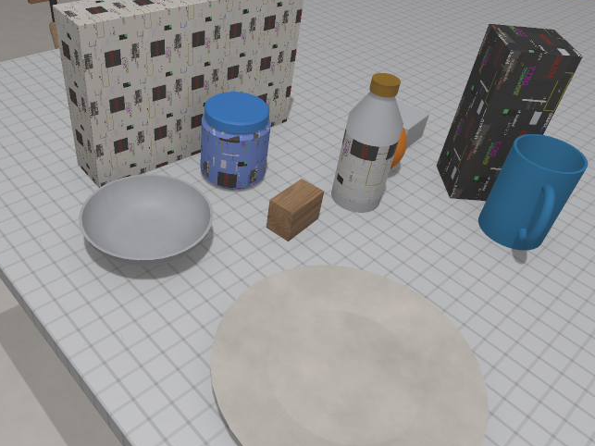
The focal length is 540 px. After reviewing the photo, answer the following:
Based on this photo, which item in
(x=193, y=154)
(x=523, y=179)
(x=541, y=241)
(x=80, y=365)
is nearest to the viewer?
(x=80, y=365)

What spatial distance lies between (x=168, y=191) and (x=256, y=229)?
0.110 metres

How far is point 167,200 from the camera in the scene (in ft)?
1.981

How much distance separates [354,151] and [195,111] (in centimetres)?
20.4

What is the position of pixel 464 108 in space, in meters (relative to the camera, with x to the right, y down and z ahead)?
(0.202, -0.140, 0.677)

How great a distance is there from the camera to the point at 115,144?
1.974ft

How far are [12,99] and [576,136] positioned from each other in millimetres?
846

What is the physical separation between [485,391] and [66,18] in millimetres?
515

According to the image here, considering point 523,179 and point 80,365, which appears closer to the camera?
point 80,365

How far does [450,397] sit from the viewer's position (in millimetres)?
465

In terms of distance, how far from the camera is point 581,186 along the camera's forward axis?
2.500 ft

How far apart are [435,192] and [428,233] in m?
0.085

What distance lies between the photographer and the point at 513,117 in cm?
62.7

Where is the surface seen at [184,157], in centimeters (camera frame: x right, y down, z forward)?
(-14.6, -8.5, 69.0)

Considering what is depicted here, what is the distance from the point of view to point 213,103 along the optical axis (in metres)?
0.620

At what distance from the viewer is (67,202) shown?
0.597 meters

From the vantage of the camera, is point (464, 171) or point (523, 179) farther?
point (464, 171)

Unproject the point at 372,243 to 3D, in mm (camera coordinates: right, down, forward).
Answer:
(84, 23, 615)

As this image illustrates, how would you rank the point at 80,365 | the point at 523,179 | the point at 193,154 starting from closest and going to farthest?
the point at 80,365, the point at 523,179, the point at 193,154

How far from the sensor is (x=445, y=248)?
626 millimetres

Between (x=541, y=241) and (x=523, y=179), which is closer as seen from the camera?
(x=523, y=179)

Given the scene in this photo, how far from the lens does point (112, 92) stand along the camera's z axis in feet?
1.840

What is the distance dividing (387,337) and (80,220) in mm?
321
